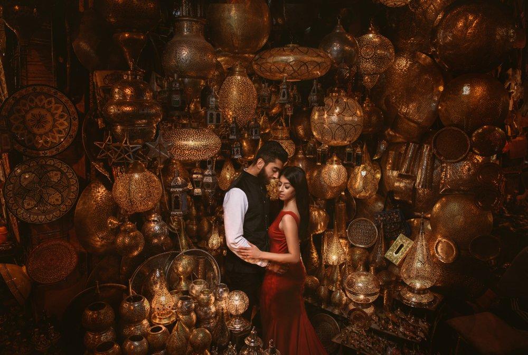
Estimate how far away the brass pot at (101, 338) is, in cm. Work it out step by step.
Opposite edges: (83, 341), (115, 336)
Real span ≈ 13.6 cm
Span in the image = √((115 − 83)² + (341 − 336)²) = 32 px
Focal length ≈ 390 px
Distance = focal length × real span / span in the image = 390 × 13.6 / 32 = 165.8 cm
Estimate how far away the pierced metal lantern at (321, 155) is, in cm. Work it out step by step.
Opposite edges: (322, 143), (321, 164)
Real span ≈ 11.5 cm
Span in the image = √((322 − 321)² + (164 − 143)²) = 21 px
Distance = focal length × real span / span in the image = 390 × 11.5 / 21 = 213.6 cm
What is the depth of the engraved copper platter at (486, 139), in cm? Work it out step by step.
Opposite edges: (470, 141), (506, 141)
Real span ≈ 17.5 cm
Span in the image = 506 − 470 = 36 px
Distance = focal length × real span / span in the image = 390 × 17.5 / 36 = 189.6 cm
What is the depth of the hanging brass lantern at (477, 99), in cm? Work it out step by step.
Opposite edges: (438, 104), (508, 104)
Real span ≈ 33.1 cm
Span in the image = 508 − 438 = 70 px
Distance = focal length × real span / span in the image = 390 × 33.1 / 70 = 184.4 cm
